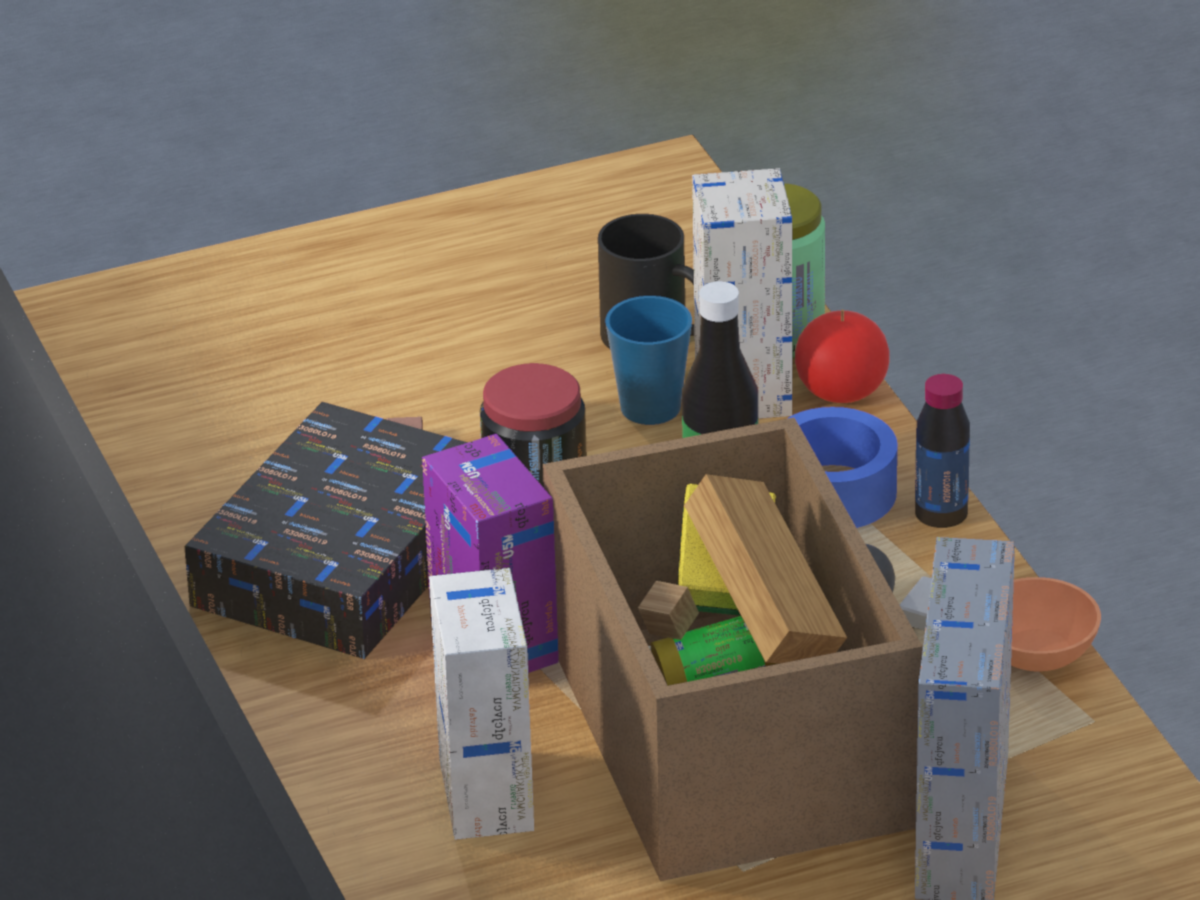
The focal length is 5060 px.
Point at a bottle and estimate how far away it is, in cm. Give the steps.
Pixel: (942, 454)
Endpoints: (916, 450), (969, 451)
Apparent size = √((969 - 916)² + (451 - 450)²) = 53 px
Actual size ≈ 4.2 cm
Depth = focal length × actual size / apparent size = 5060 × 4.2 / 53 = 401.0 cm
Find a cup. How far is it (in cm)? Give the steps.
Pixel: (649, 356)
Endpoints: (649, 296), (649, 424)
Apparent size = 424 - 296 = 128 px
Actual size ≈ 10.5 cm
Depth = focal length × actual size / apparent size = 5060 × 10.5 / 128 = 415.1 cm
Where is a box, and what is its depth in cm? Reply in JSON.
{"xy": [755, 266], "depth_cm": 408.5}
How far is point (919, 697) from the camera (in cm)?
356.8
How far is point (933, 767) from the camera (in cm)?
360.3
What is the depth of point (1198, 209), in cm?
566.2
